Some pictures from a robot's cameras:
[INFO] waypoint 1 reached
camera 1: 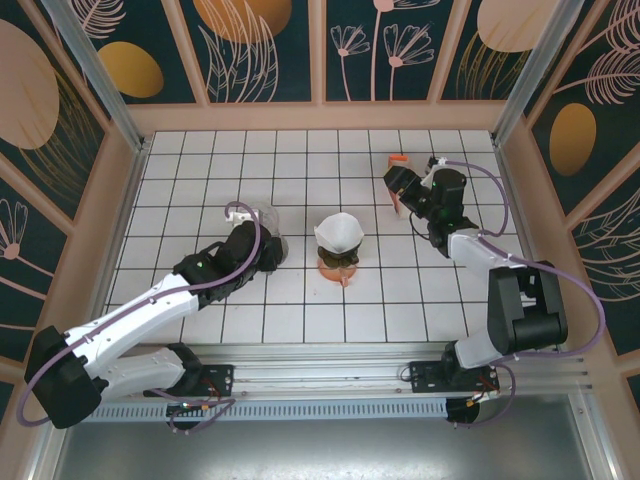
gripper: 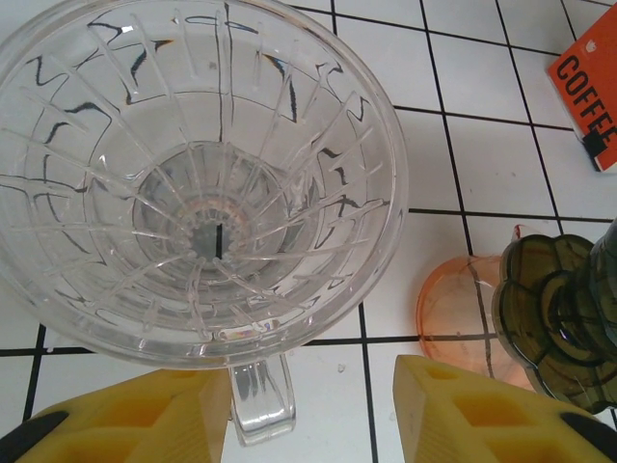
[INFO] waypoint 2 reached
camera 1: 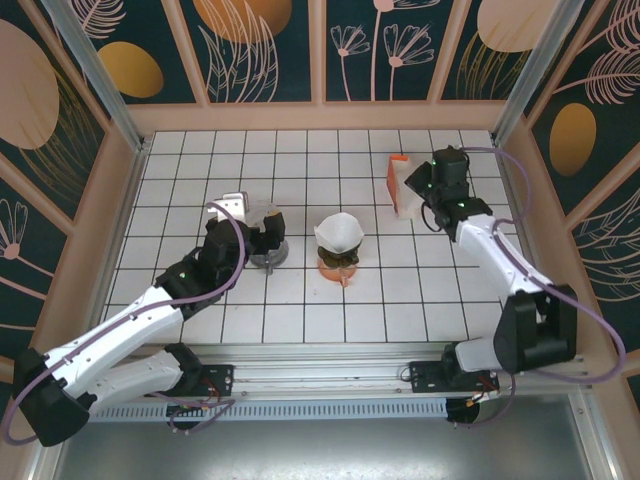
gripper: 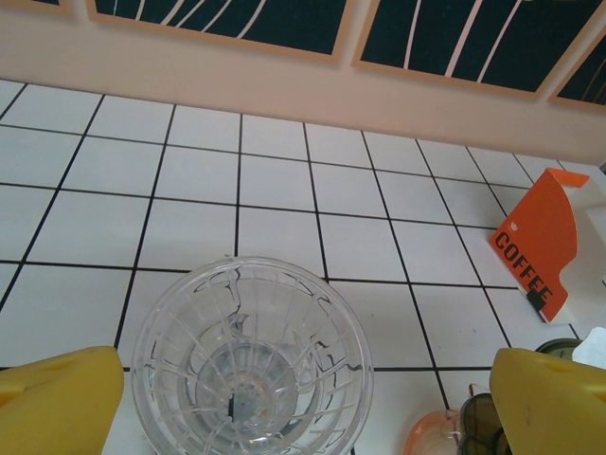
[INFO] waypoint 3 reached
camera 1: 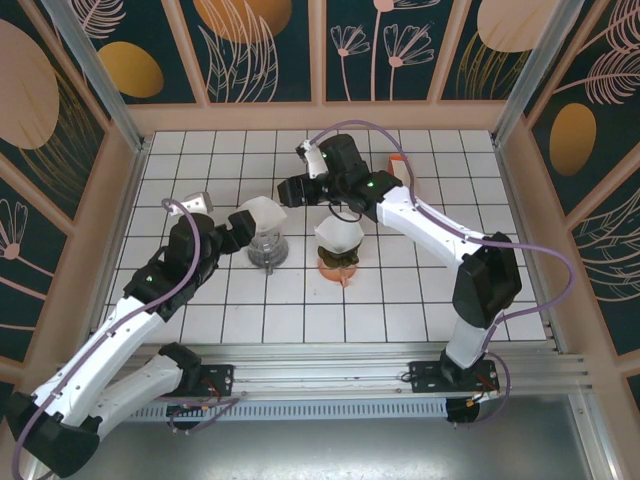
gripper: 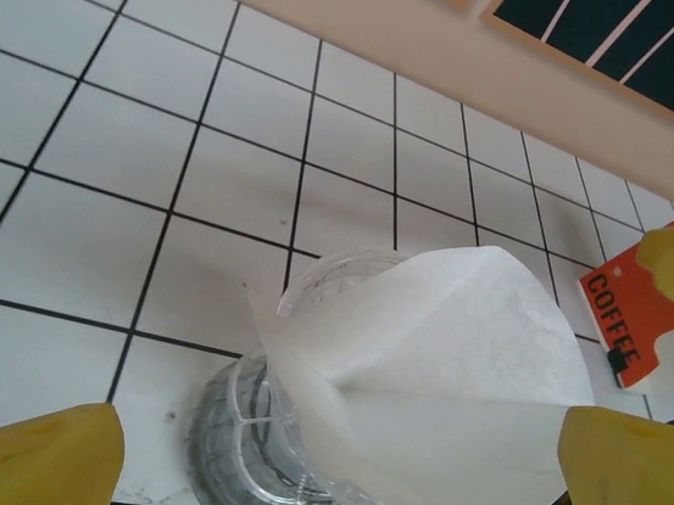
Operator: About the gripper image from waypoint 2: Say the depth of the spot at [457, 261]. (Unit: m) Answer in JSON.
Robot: {"value_m": 0.477}
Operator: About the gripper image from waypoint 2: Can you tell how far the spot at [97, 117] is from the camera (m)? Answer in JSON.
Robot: {"value_m": 0.507}
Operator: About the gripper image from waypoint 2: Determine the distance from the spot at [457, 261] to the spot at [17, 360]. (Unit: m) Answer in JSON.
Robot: {"value_m": 0.468}
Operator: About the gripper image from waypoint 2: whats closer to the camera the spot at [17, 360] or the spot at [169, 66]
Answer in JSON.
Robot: {"value": "spot at [17, 360]"}
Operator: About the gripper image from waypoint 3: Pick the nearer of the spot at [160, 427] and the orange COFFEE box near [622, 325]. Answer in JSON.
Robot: {"value": "spot at [160, 427]"}
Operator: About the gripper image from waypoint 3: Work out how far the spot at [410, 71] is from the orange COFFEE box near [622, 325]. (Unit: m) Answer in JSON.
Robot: {"value_m": 0.377}
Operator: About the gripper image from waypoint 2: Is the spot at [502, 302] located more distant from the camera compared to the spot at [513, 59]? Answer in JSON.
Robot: {"value": false}
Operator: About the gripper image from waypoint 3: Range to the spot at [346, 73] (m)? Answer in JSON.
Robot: {"value_m": 0.553}
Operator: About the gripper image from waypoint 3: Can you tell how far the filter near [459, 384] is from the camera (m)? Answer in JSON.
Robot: {"value_m": 0.156}
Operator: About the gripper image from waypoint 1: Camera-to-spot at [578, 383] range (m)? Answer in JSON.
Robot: {"value_m": 0.185}
